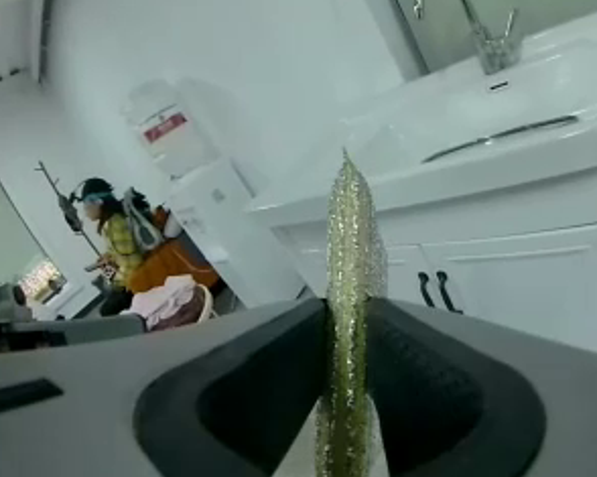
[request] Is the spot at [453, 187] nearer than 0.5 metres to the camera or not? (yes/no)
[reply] Yes
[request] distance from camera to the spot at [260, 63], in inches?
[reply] The depth is 39.4 inches.
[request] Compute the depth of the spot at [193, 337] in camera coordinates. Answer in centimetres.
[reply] Close to 8.6 centimetres.
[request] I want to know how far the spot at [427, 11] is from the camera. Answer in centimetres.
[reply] 67.5 centimetres from the camera.
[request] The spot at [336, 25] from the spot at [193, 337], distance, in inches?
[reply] Close to 36.3 inches.
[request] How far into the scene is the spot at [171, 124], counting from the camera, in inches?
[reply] 52.1 inches.
